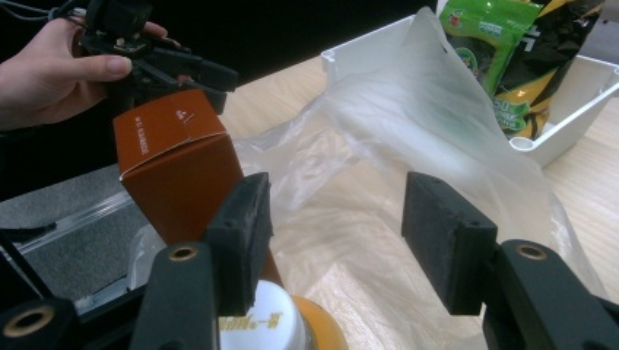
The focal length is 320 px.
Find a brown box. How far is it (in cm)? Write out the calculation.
Pixel: (178, 168)
Edge pixels: (130, 194), (230, 137)
Apparent size = sqrt((230 - 130)^2 + (194 - 137)^2) = 115 px
True size ≈ 4.8 cm
Distance = focal length * true size / apparent size = 320 * 4.8 / 115 = 13.4 cm
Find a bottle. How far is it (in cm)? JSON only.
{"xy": [266, 321], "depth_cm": 9.8}
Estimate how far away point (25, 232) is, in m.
1.240
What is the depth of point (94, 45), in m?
0.279
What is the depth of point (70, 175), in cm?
132.5
